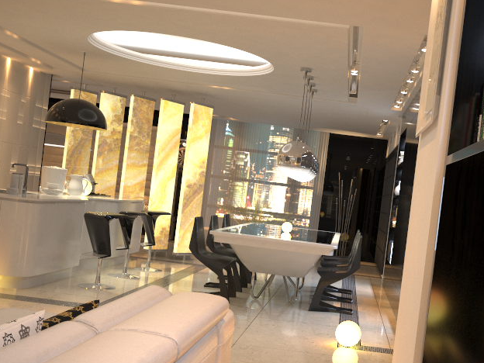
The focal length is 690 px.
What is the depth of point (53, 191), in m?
7.934
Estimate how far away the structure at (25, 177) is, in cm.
711.4
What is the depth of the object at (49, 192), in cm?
795.1
